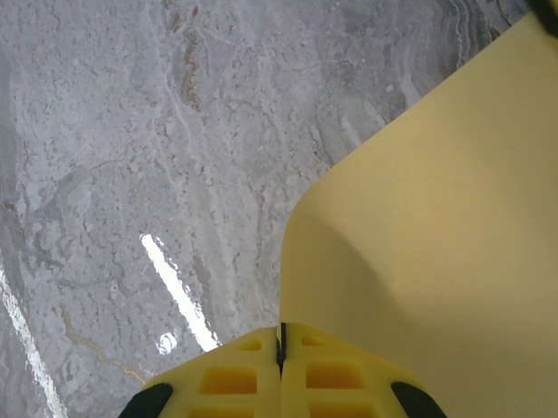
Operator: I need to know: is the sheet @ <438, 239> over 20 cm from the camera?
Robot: nope
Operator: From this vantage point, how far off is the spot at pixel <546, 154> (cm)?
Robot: 10.0 cm
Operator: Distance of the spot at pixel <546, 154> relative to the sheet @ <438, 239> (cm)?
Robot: 3.9 cm
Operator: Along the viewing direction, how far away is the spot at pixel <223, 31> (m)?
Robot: 0.145 m
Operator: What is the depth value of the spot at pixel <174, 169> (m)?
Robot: 0.139 m
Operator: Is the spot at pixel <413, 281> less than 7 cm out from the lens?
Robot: nope
